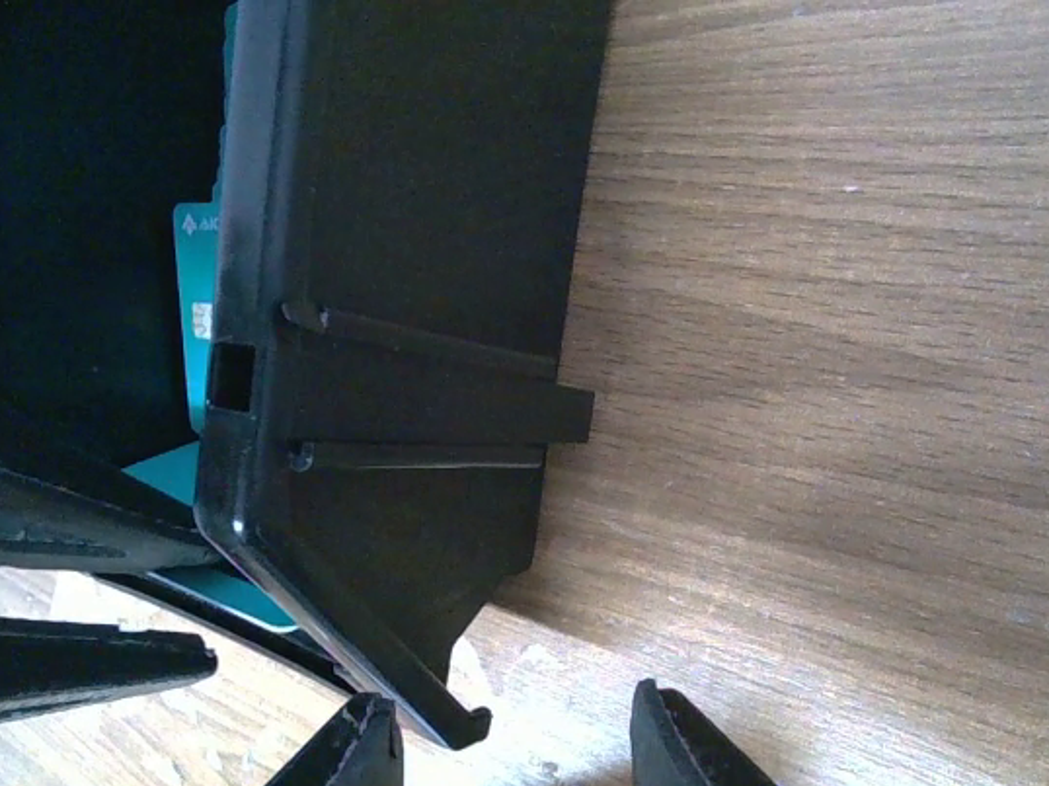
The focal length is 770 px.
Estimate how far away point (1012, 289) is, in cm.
10.7
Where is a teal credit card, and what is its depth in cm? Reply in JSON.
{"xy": [195, 223], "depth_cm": 17.9}
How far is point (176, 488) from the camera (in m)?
0.165
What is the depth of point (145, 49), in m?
0.171
